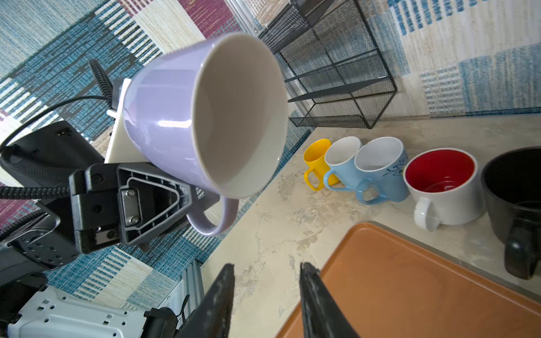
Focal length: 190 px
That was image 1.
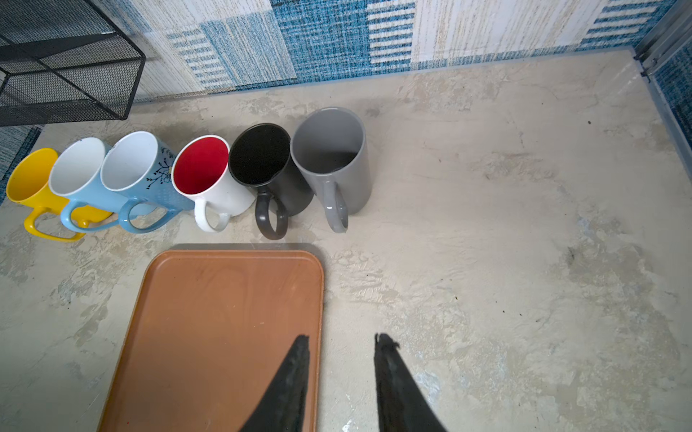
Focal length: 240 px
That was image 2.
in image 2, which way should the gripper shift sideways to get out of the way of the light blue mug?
right
